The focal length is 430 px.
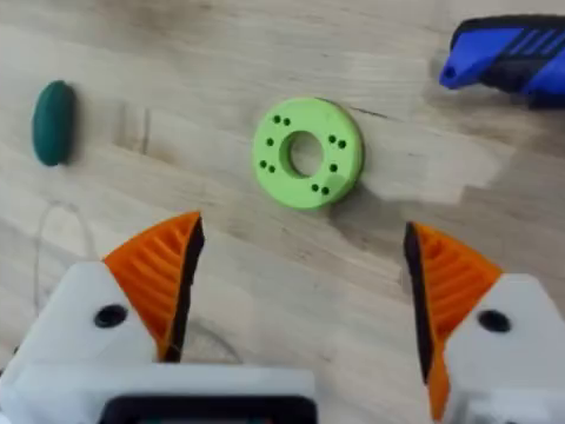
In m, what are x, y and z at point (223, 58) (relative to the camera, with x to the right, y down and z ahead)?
(-0.052, -0.135, 0.376)

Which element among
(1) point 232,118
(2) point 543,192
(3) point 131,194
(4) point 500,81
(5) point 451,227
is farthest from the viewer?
(3) point 131,194

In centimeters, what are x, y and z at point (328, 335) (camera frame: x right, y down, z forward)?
(4.0, 10.5, 36.9)

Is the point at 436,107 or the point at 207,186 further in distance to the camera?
the point at 207,186

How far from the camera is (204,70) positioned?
38.5 centimetres

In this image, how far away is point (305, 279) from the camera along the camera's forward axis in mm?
370

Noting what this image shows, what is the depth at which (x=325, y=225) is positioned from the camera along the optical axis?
0.356m

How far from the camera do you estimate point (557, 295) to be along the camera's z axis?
0.954 ft

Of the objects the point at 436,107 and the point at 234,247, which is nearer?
the point at 436,107

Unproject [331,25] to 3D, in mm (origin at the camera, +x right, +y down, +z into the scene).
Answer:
(38, -145, 332)

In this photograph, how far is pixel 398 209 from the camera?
32.8cm

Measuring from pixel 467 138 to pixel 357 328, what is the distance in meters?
0.172

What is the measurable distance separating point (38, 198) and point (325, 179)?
36.1cm

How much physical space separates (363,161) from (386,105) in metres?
0.046

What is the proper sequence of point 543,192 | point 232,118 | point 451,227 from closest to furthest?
point 543,192, point 451,227, point 232,118

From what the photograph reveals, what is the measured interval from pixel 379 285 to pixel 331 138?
123 mm

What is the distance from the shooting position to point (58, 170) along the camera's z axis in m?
0.484

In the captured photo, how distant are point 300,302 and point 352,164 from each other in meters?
0.133

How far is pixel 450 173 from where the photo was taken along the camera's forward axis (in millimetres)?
309

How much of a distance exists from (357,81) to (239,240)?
0.564 ft

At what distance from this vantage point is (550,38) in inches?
9.56

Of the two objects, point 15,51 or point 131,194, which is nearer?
point 131,194

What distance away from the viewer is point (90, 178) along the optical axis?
0.463 m
